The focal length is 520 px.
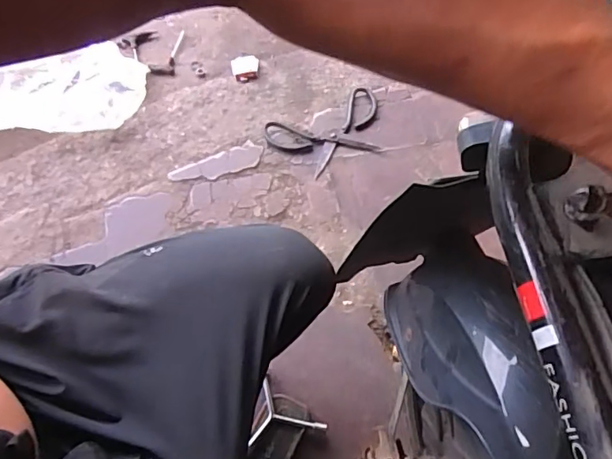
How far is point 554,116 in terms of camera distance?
181 millimetres

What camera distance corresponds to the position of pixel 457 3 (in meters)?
0.167

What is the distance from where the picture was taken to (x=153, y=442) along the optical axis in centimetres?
44.8

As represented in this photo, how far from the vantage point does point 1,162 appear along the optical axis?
0.966 meters

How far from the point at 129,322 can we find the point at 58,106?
78.3 cm

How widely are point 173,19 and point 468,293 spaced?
1067 millimetres

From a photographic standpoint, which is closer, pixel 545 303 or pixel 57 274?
pixel 545 303

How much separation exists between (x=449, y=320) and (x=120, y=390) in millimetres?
296

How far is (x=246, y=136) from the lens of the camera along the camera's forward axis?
954mm

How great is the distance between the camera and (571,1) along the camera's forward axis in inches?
6.68

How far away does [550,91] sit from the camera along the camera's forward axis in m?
0.177

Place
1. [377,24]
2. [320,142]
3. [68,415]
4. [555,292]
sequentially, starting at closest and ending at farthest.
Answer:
1. [377,24]
2. [555,292]
3. [68,415]
4. [320,142]

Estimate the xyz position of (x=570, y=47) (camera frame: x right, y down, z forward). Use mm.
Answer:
(85, -58, 166)

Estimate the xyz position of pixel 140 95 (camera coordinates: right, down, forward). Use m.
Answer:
(-0.328, -0.267, 1.025)

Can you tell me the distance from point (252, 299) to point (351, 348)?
0.344 metres

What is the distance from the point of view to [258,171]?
914 mm

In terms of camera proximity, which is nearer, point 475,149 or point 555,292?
point 555,292

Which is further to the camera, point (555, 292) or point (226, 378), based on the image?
point (226, 378)

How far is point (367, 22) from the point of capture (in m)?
0.182

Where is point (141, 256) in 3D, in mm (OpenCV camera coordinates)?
(-162, 27, 510)

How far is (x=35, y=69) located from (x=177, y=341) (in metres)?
0.894

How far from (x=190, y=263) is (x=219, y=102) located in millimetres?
600

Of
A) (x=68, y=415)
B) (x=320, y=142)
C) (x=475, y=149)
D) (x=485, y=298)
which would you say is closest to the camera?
(x=475, y=149)
